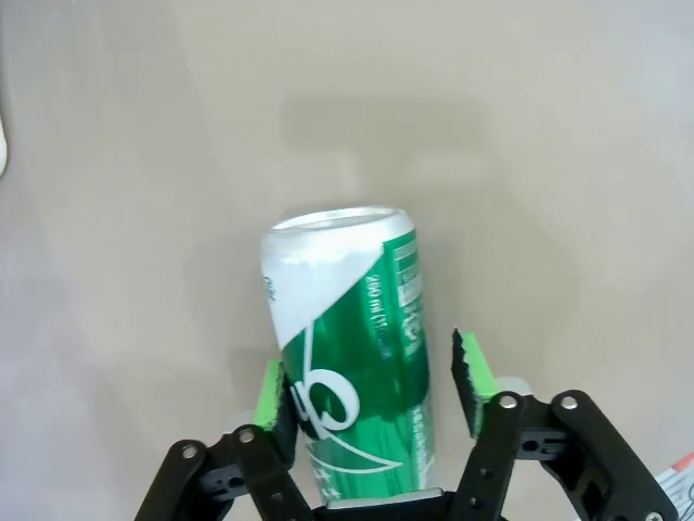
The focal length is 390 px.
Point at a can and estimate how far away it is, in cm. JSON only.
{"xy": [341, 268], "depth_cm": 10.7}
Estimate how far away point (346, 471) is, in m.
0.121
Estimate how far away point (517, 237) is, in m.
0.151
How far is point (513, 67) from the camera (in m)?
0.134
